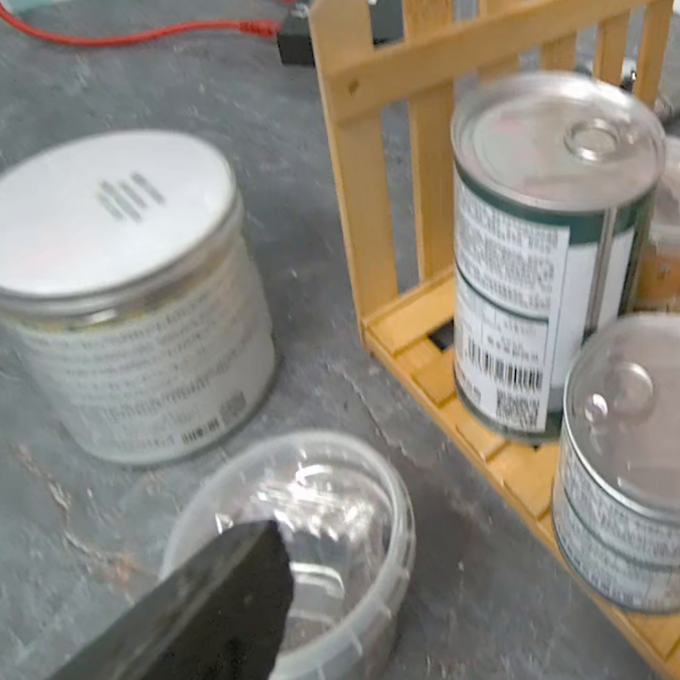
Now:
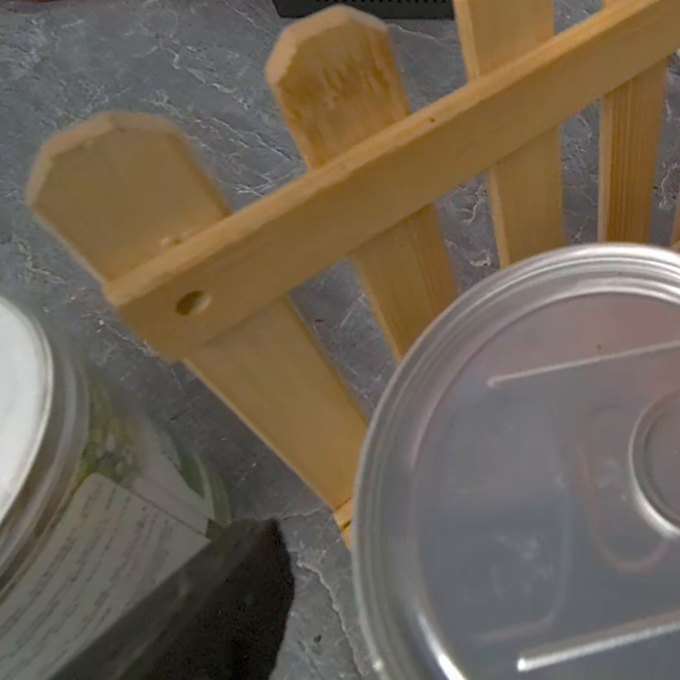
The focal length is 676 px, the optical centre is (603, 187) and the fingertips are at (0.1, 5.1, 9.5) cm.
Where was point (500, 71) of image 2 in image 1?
[497, 13]
